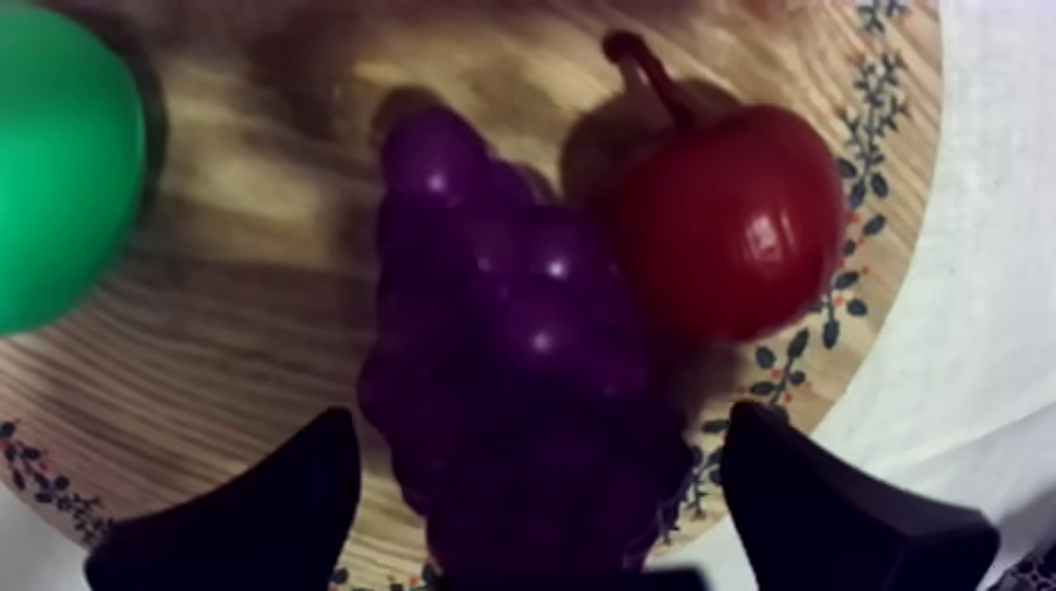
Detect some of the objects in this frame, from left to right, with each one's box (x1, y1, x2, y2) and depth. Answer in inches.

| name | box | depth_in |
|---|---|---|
| green plastic fruit | [0, 8, 146, 335] | 3.1 |
| round wooden plate | [0, 0, 941, 589] | 5.6 |
| red toy cherry | [596, 33, 845, 343] | 3.8 |

